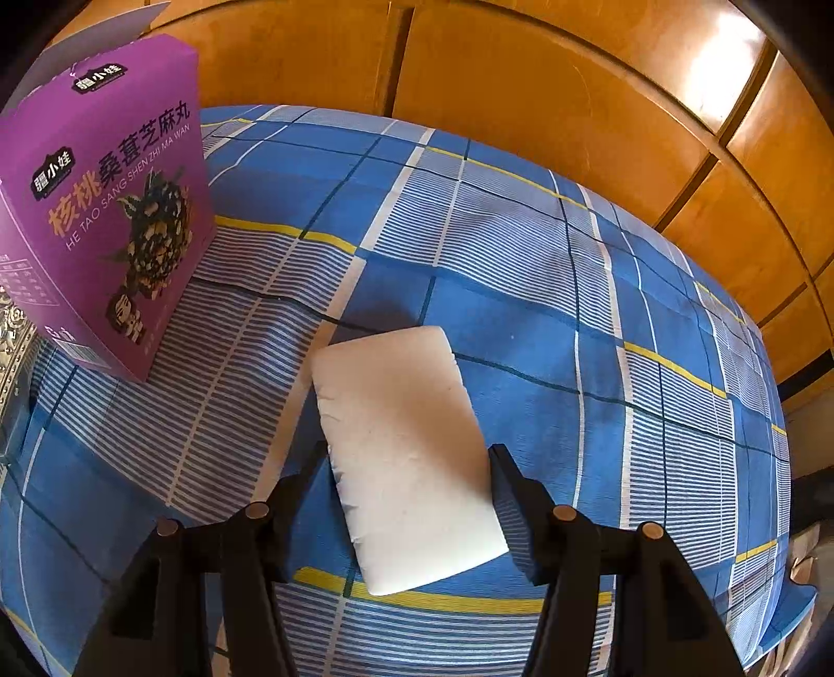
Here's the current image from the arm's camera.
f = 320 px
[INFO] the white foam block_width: 5.7cm.
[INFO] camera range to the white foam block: 11.4cm.
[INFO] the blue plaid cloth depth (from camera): 20.1cm.
